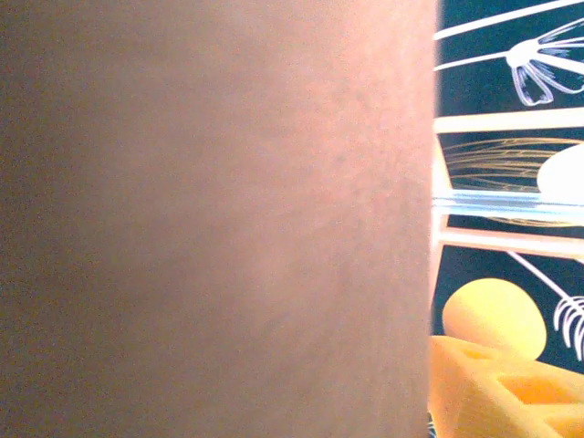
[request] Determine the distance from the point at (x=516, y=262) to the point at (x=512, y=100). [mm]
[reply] approximately 352 millimeters
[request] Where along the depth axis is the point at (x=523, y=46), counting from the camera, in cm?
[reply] approximately 45.8 centimeters
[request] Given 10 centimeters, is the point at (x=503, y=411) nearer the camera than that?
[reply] yes
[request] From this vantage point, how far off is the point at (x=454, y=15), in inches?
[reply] approximately 17.7 inches
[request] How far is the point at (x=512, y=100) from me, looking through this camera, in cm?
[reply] approximately 54.2 centimeters
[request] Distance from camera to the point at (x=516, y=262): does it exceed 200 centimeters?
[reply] no
